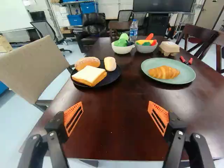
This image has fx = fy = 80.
Q1. Does the golden croissant at (164, 71) stretch wider than 0.12m?
A1. no

Q2. What's the physical length of the golden croissant at (164, 71)? Answer in m. Roughly is fine. Reply in plain English.
A2. The physical length of the golden croissant at (164, 71) comes to roughly 0.14m.

Q3. Could you estimate how far the golden croissant at (164, 71) is from the camera? Answer in m. Roughly is fine. Reply in plain English.
A3. Along the camera's viewing axis, the golden croissant at (164, 71) is 0.38m out.

Q4. What would you say the width of the pale roll at (109, 64) is? Answer in m. Roughly is fine. Reply in plain English.
A4. Width-wise, the pale roll at (109, 64) comes in at 0.06m.

